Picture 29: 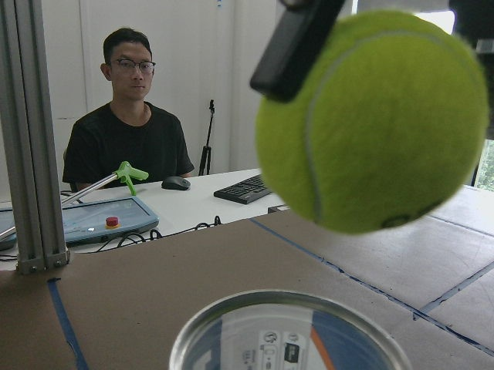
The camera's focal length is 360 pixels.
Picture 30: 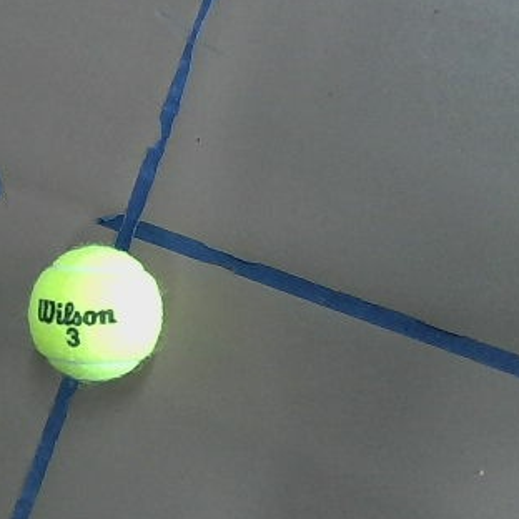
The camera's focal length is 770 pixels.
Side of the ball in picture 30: left.
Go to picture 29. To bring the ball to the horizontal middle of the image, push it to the left.
